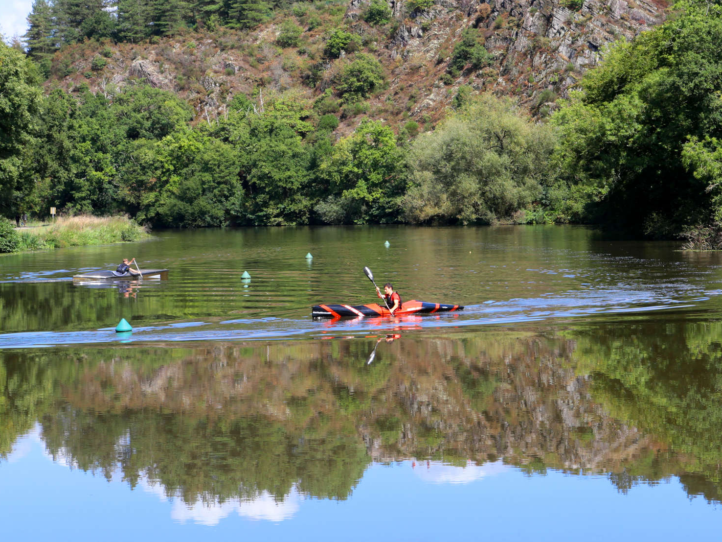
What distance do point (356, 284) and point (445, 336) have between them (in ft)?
43.0

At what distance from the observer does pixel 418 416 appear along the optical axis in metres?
14.3

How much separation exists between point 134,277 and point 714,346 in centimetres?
2512

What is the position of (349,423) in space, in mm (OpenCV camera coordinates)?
(-152, 2100, 13973)

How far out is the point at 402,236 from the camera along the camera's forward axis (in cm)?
7288

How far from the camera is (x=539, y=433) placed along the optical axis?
1309 cm

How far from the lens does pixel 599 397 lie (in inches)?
586

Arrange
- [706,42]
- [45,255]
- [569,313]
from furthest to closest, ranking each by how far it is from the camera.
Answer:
1. [45,255]
2. [706,42]
3. [569,313]

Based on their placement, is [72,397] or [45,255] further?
[45,255]

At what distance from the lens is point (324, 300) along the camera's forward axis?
30.1 m

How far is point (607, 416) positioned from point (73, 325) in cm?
1575

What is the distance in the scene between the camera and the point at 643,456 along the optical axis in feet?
38.6

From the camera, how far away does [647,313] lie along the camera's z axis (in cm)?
2407

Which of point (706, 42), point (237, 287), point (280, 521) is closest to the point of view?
point (280, 521)

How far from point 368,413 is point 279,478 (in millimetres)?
3412

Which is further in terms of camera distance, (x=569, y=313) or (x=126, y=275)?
(x=126, y=275)

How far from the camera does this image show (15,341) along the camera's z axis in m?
22.7

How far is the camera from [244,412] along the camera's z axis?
1461cm

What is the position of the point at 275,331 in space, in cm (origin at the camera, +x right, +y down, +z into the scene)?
(-194, 139, 2325)

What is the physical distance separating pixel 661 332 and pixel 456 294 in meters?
9.94

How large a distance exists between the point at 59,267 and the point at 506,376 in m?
34.4

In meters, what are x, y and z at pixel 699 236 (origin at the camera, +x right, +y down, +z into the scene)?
(15.99, -1.61, 46.70)

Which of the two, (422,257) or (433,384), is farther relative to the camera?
(422,257)
